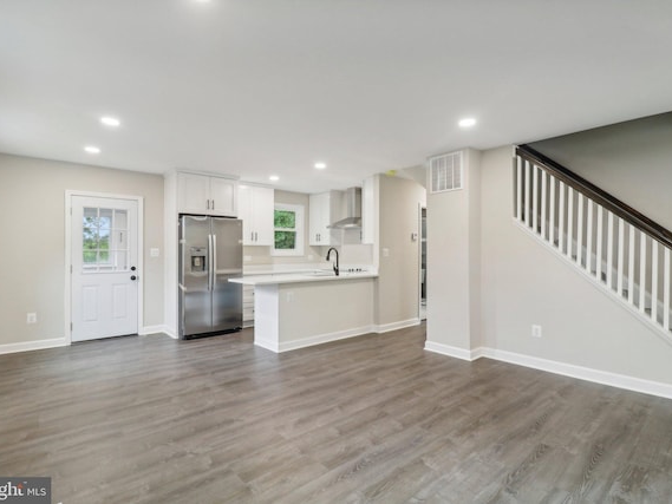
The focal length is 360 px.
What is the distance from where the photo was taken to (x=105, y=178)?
515cm

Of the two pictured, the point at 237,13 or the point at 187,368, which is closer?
the point at 237,13

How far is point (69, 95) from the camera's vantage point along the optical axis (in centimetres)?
279

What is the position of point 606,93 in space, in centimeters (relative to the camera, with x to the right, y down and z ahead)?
(202, -118, 260)

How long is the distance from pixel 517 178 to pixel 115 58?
382 centimetres

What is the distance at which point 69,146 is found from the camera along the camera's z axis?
13.7ft

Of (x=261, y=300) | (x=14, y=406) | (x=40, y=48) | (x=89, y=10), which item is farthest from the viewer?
(x=261, y=300)

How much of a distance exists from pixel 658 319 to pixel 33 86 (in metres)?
5.58

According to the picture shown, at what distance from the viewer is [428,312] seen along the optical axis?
4499 mm

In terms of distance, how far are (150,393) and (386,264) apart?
11.7 ft

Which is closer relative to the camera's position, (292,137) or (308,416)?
(308,416)

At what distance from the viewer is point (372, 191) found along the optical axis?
5.58m

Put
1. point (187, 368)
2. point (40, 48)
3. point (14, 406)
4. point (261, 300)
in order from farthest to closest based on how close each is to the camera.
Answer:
point (261, 300) > point (187, 368) > point (14, 406) > point (40, 48)

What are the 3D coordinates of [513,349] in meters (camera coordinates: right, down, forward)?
(1.99, 1.10, 3.93)

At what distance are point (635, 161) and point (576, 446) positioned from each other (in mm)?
3169

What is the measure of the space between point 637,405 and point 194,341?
494 centimetres

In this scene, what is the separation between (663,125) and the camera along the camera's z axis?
355 cm

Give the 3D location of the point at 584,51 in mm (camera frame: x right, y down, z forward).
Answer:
(1471, -1189, 2064)

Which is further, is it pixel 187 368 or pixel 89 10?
pixel 187 368

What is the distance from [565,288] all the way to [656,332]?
775mm

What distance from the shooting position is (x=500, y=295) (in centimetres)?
403

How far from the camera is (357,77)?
2440mm

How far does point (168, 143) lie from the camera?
3981mm
